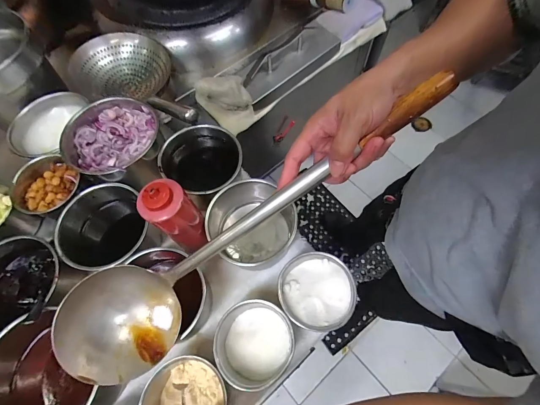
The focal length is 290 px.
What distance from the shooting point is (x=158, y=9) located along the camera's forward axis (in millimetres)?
629

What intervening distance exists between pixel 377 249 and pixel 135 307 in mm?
1075

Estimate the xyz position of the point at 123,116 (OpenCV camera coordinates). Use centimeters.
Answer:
(-27.6, -16.2, 53.6)

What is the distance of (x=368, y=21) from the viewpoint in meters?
0.722

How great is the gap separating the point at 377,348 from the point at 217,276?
876 millimetres

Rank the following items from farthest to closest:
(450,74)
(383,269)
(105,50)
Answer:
(383,269) → (105,50) → (450,74)

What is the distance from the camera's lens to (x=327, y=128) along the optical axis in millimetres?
292

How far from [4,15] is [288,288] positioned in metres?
0.721

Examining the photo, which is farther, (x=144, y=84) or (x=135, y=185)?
(x=144, y=84)

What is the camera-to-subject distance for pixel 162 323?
394mm

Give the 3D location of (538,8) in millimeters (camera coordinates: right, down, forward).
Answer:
(282, -204, 300)

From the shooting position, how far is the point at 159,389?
45.4 centimetres

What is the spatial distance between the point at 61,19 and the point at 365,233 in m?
1.229

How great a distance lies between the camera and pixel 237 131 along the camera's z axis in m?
0.641

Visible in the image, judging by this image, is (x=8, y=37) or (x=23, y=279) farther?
(x=8, y=37)

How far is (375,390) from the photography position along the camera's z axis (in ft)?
3.482

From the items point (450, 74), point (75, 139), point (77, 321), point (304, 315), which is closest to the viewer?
point (450, 74)

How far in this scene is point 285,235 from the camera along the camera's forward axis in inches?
21.92

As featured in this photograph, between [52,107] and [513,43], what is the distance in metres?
0.760

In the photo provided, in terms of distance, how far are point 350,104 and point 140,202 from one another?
0.946 feet

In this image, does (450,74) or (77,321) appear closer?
(450,74)

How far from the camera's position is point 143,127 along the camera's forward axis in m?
0.519

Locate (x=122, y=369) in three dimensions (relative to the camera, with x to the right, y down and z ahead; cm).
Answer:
(-18.2, 20.5, 35.1)
